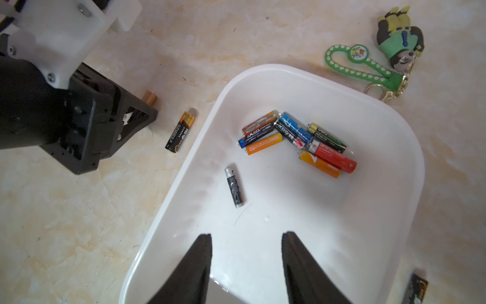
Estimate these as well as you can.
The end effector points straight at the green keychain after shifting 171 millimetres to the right and 108 millimetres up.
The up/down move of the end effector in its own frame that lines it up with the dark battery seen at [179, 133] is 11 millimetres up.
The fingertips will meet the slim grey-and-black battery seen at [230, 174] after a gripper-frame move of 18 millimetres to the left, 25 millimetres down and 103 millimetres forward.
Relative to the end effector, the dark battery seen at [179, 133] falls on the left.
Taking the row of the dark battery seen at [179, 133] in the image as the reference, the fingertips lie below it.
